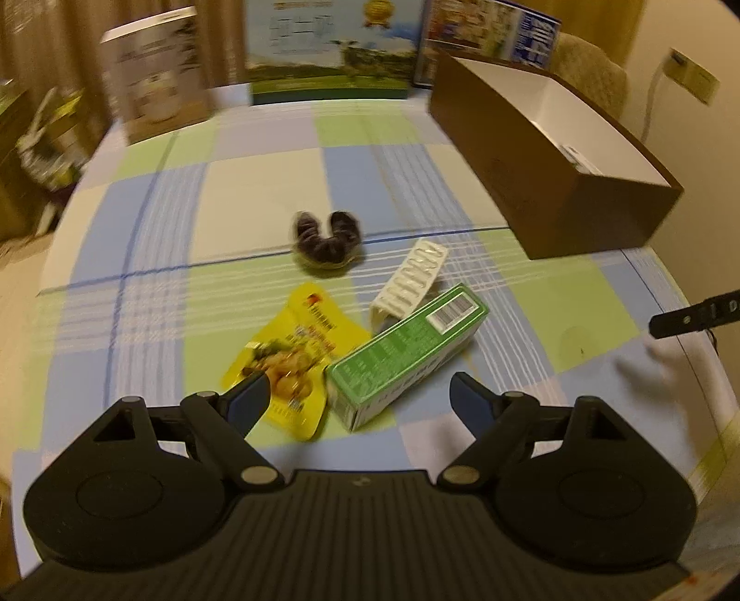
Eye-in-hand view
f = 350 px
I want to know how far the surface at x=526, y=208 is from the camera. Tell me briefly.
From where the picture was taken, the surface at x=526, y=208 is about 32.9 cm away.

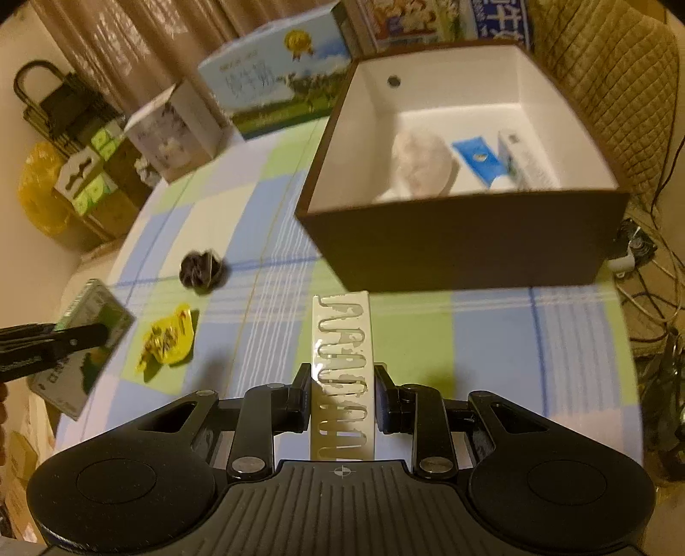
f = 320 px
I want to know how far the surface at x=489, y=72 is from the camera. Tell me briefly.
From where the picture was taken, the surface at x=489, y=72 is about 34.9 cm away.

